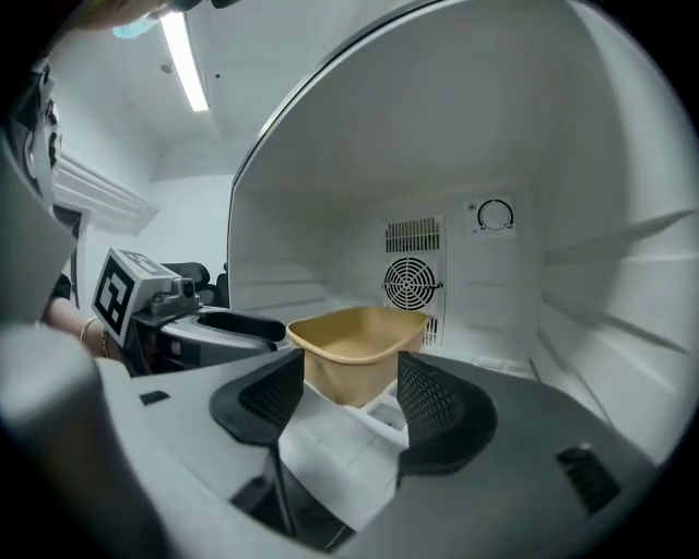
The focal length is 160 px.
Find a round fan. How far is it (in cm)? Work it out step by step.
Position in the image: (409, 282)
Edge pixels: (391, 265), (428, 302)
Apparent size = √((428 - 391)² + (302 - 265)²) = 52 px
Actual size ≈ 8.2 cm
Distance from the camera = focal length × actual size / apparent size = 160 × 8.2 / 52 = 25.2 cm
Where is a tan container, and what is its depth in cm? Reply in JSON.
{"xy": [363, 371], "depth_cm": 11.1}
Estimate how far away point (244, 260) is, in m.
0.231
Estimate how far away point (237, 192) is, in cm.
21.0
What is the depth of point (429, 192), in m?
0.211
